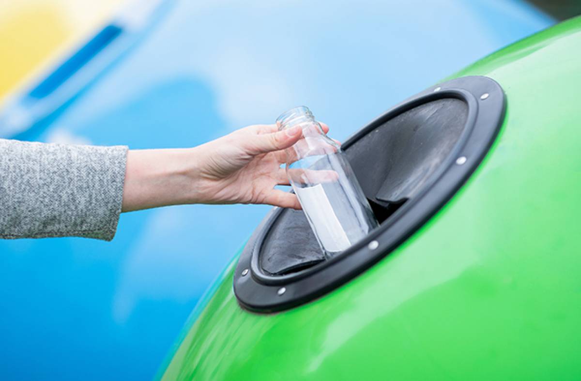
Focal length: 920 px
1. The black oval hatch — depth? No need to be exact.
97 cm
2. I wonder which is bigger, the black plastic rim or the clear glass bottle near (325, 185).
The black plastic rim
3. What's the end-to-end length of the black oval hatch? No need to be exact.
35 cm
4. Please work out how wide the clear glass bottle near (325, 185) is. No need to be exact.
6 cm
